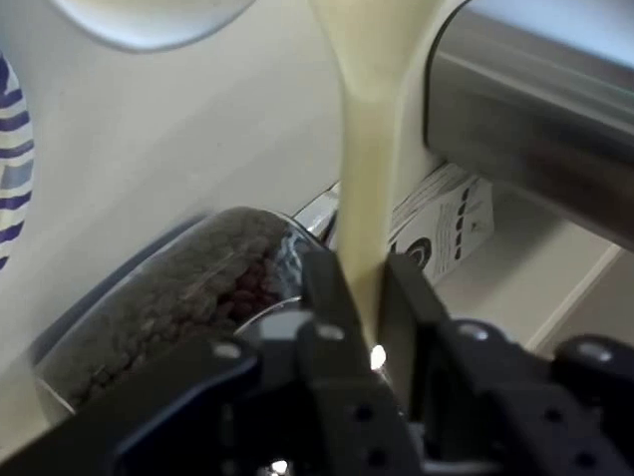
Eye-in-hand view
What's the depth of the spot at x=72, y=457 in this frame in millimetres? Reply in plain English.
Looks like 92 mm.

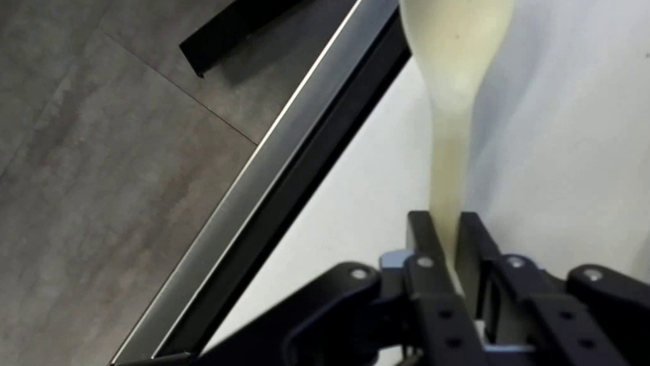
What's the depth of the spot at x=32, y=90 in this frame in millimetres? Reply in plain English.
Looks like 1135 mm.

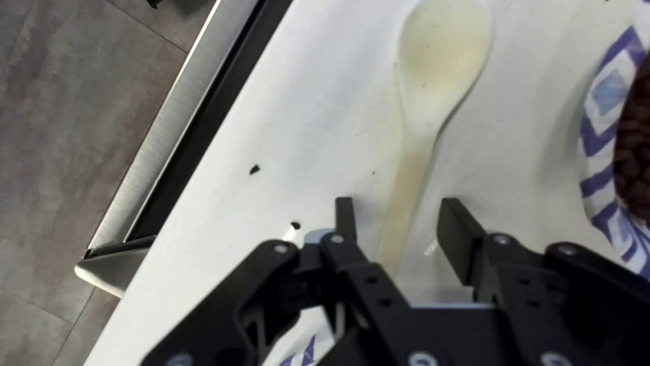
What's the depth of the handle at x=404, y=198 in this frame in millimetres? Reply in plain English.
Looks like 172 mm.

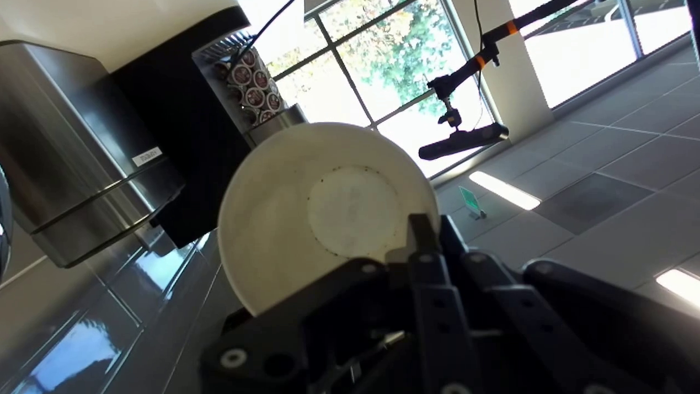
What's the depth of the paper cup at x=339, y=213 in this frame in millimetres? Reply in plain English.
Looks like 203 mm.

